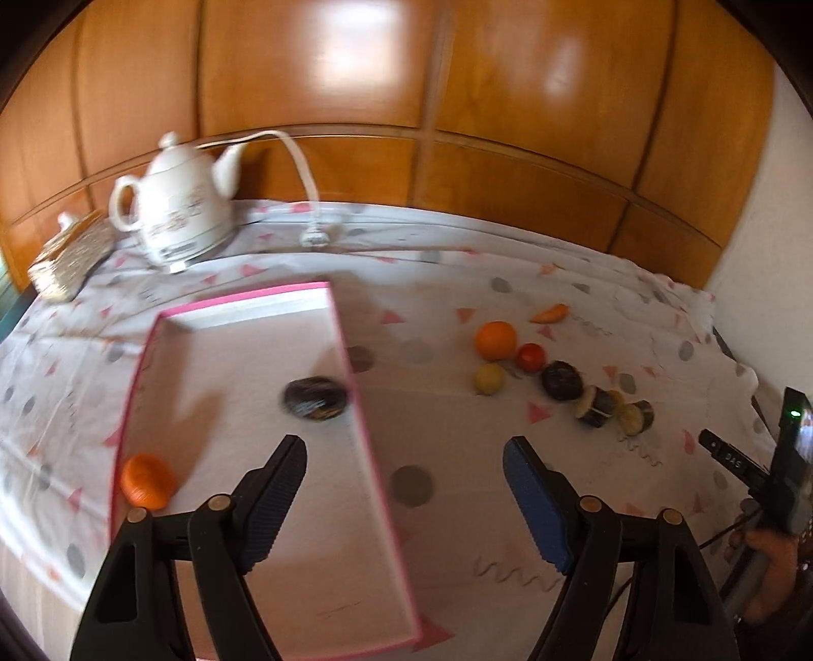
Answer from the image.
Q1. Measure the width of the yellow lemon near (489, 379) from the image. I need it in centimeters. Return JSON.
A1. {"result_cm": 3}

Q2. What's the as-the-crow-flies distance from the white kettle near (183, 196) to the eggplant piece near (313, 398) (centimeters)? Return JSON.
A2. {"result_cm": 34}

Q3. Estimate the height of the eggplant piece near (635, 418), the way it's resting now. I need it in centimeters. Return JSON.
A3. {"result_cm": 3}

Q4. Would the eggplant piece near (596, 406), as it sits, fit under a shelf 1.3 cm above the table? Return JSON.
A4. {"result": false}

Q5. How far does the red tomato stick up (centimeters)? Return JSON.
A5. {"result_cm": 2}

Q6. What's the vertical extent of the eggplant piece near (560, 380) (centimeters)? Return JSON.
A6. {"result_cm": 2}

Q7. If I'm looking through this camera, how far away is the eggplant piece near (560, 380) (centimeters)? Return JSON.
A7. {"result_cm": 26}

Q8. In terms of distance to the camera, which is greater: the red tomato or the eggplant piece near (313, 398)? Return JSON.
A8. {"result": "red tomato"}

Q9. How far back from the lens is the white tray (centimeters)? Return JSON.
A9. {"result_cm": 23}

